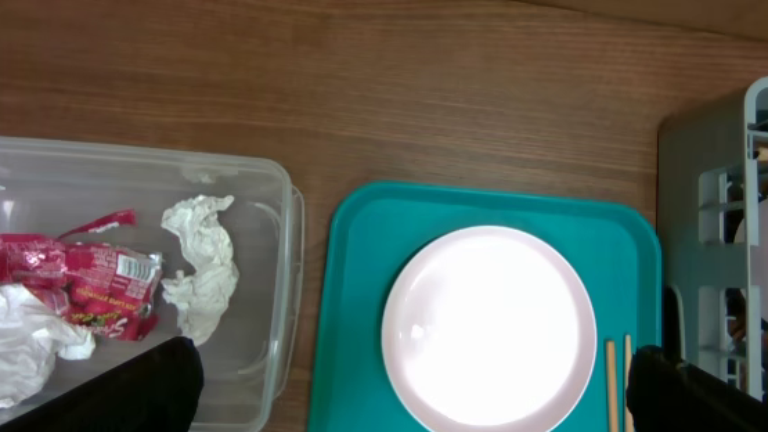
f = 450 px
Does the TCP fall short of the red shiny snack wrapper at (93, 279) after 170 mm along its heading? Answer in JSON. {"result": true}
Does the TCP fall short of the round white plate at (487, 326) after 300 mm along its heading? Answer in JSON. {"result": false}
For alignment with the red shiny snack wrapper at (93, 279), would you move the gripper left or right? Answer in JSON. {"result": "left"}
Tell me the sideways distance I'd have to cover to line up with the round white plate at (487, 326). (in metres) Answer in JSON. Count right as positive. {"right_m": 0.064}
